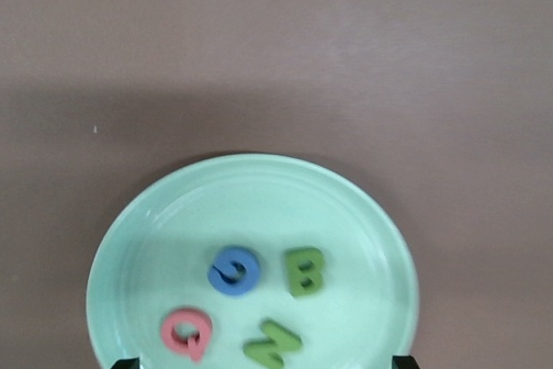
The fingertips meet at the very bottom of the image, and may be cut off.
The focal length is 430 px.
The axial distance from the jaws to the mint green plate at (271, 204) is 3.8 in.
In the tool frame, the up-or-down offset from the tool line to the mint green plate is 2.0 in up.
